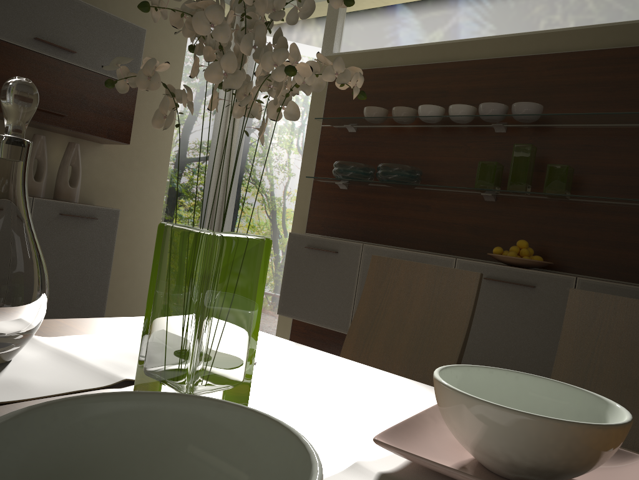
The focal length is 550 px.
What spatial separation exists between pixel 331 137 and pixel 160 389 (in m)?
3.50

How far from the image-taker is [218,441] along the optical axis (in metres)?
0.46

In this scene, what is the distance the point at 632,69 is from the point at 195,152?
10.7ft

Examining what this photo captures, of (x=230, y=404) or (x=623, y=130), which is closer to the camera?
(x=230, y=404)

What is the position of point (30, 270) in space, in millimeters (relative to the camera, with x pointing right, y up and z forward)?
(-424, -45, 811)

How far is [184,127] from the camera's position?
4.61 meters

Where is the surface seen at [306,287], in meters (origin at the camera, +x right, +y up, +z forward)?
(-0.09, -0.31, 3.64)

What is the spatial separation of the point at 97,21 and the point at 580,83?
2893 millimetres

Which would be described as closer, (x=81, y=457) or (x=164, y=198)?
(x=81, y=457)

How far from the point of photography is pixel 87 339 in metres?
1.05

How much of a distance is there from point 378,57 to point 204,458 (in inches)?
149

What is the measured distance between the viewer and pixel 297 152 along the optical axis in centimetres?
446

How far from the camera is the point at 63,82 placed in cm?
335

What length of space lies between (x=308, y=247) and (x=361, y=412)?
9.06 ft

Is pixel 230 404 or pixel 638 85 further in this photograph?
pixel 638 85

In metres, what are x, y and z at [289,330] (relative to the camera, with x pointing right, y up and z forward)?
(-0.23, -0.69, 4.20)

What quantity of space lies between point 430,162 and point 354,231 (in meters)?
0.71

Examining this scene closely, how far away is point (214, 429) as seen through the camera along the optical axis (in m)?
0.47

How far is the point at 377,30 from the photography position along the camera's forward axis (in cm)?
407

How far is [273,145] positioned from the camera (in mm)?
4641

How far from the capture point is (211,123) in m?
4.83

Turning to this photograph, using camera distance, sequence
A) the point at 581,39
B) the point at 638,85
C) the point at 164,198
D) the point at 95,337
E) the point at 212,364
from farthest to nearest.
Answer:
1. the point at 164,198
2. the point at 581,39
3. the point at 638,85
4. the point at 95,337
5. the point at 212,364

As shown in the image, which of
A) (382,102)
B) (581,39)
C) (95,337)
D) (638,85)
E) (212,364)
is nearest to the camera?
(212,364)
